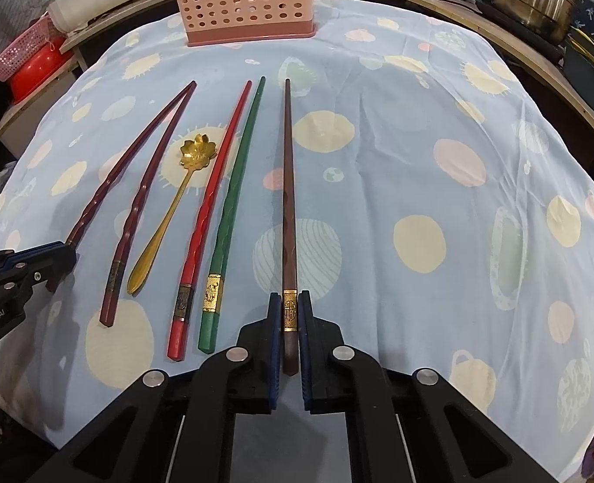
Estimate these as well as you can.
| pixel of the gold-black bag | not visible |
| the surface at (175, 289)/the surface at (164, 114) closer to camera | the surface at (175, 289) |
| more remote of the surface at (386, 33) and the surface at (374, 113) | the surface at (386, 33) |
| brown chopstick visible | yes |
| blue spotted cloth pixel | (420, 159) |
